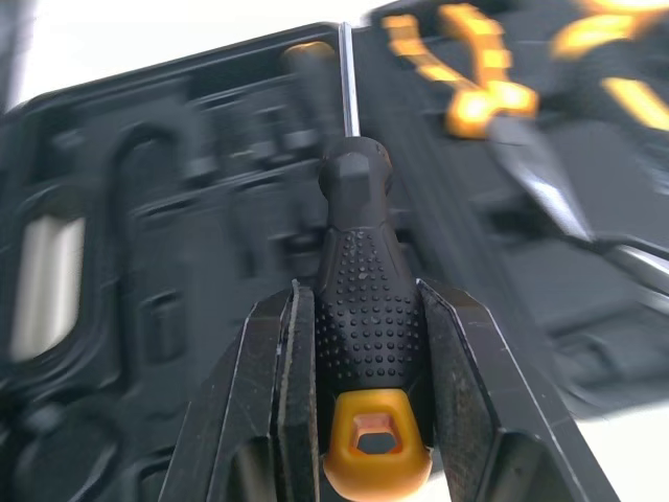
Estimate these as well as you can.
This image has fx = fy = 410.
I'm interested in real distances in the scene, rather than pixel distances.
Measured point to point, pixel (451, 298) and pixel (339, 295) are 0.023 meters apart.
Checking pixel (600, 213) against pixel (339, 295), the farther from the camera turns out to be pixel (600, 213).
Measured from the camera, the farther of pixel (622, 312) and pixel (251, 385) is pixel (622, 312).
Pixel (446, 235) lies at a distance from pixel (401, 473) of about 0.099 meters.
